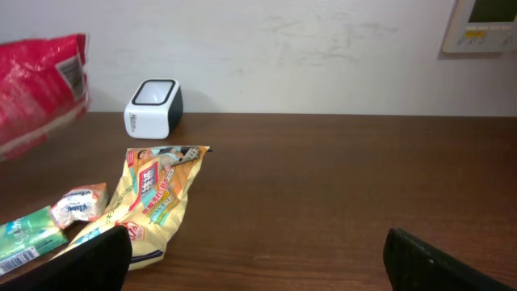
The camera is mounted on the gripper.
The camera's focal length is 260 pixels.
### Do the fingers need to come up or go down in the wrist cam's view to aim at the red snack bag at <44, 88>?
The gripper should go up.

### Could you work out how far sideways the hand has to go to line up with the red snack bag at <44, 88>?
Close to 169 mm left.

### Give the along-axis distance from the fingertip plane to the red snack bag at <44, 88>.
Approx. 132 mm.

